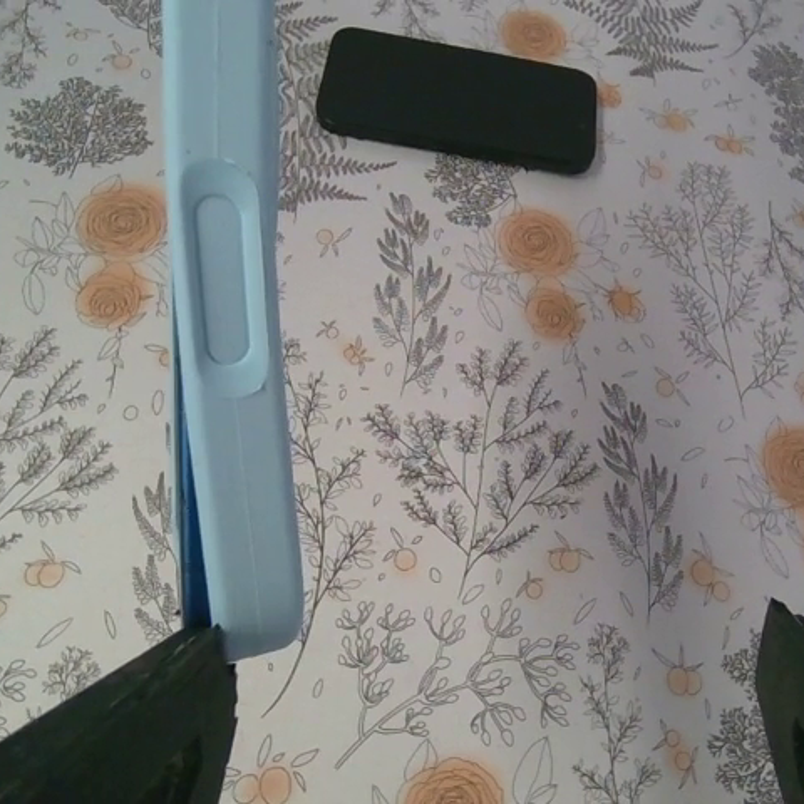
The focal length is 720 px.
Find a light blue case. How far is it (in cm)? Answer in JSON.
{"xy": [220, 37], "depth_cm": 8.0}
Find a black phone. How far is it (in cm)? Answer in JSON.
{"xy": [417, 92], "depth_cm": 38.1}
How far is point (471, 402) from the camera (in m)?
0.328
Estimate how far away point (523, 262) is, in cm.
36.1
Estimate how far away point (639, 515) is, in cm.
32.2
